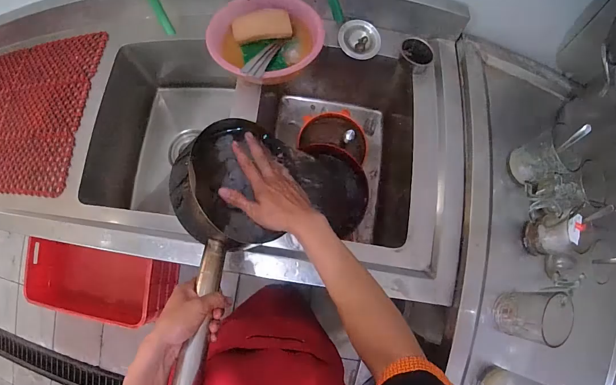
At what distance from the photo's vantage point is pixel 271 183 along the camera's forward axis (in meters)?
0.53

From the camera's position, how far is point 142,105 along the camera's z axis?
2.685ft

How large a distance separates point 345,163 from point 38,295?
131.8 centimetres

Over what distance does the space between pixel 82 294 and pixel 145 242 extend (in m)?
0.87

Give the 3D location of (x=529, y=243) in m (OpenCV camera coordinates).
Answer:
(0.449, 0.076, 0.595)

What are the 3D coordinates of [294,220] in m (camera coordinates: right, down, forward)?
(-0.019, 0.040, 0.490)

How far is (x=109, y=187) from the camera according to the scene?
0.72 metres

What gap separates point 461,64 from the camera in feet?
2.25

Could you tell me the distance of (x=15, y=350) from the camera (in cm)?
123.5

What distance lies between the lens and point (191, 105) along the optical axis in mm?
909

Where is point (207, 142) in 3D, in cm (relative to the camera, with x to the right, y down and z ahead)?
(-16.4, -8.6, 56.2)

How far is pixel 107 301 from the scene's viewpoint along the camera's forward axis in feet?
3.90

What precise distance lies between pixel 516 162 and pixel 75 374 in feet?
6.24

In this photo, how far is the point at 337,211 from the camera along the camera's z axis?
2.622ft

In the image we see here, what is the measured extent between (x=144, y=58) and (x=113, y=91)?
14.5 cm

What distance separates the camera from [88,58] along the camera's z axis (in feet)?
2.24

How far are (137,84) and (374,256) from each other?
2.241 feet
